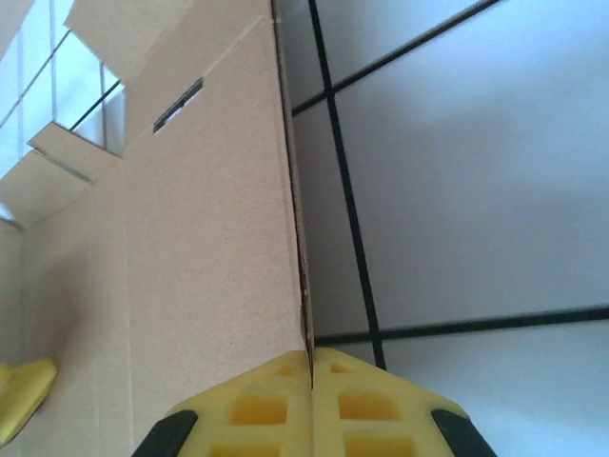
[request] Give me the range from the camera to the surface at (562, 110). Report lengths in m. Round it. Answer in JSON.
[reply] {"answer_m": 0.11}
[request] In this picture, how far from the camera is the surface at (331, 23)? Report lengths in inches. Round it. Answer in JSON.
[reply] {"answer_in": 6}
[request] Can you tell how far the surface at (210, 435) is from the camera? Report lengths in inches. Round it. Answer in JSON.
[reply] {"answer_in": 2}
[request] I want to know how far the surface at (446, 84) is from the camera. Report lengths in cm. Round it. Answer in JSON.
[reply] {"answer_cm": 13}
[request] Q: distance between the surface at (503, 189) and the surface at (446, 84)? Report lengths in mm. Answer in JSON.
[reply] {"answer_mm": 42}
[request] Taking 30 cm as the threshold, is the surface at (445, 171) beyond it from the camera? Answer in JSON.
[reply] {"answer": false}
